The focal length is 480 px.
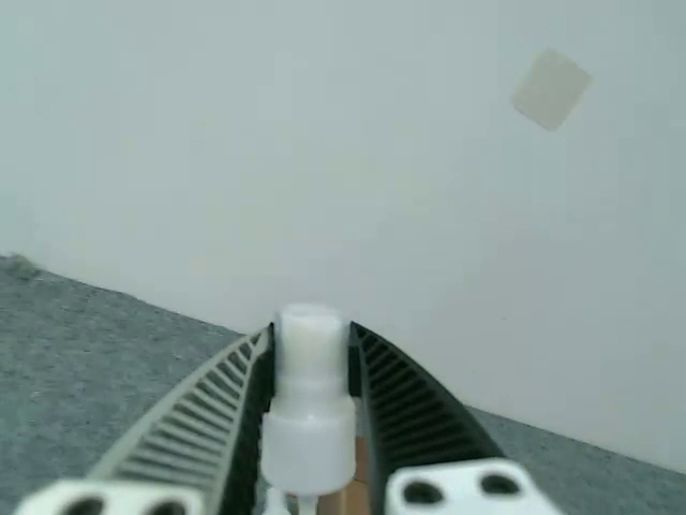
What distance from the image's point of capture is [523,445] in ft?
1.822

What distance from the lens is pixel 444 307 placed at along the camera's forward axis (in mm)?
574

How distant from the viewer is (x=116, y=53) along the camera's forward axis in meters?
0.433

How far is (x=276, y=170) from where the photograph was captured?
491 mm

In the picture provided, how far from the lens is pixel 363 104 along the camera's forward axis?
461 millimetres

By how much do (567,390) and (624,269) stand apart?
6.94 inches

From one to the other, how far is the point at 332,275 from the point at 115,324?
0.229 m

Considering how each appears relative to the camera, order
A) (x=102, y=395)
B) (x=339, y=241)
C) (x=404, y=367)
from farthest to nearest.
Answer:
1. (x=339, y=241)
2. (x=102, y=395)
3. (x=404, y=367)

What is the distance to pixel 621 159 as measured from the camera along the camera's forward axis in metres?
0.486

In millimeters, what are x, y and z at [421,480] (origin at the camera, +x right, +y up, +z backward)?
(12, -32, -73)

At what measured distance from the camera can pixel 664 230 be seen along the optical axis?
1.710 ft

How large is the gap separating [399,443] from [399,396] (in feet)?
0.042

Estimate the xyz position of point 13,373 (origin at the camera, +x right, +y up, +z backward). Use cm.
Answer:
(-25.2, -8.4, -37.0)

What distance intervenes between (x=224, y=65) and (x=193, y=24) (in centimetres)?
4.1

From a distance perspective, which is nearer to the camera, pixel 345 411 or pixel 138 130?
pixel 345 411

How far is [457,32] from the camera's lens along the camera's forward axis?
0.431 meters

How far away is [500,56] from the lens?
0.441 metres

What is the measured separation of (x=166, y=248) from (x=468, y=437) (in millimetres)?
497

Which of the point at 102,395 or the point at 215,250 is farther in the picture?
the point at 215,250

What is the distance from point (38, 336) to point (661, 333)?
66.6cm

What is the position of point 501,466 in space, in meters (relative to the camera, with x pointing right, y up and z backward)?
(0.025, -0.031, -0.075)

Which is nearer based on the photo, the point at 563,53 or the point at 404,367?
the point at 404,367

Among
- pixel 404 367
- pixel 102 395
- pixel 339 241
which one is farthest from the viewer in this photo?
pixel 339 241
